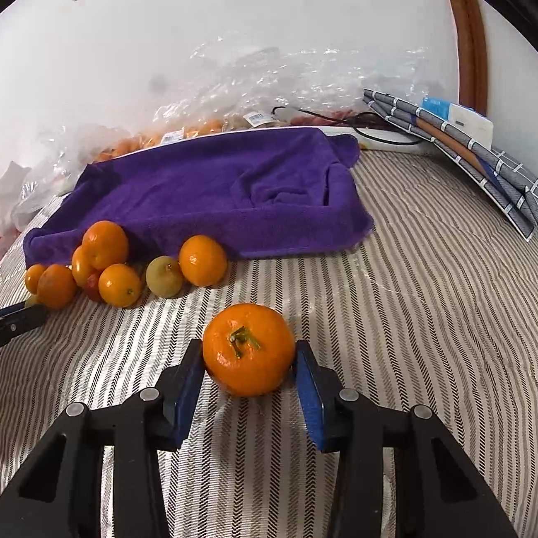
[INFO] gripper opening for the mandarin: 1.6 inches
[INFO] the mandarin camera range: 4.0 inches
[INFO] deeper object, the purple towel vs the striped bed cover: The purple towel
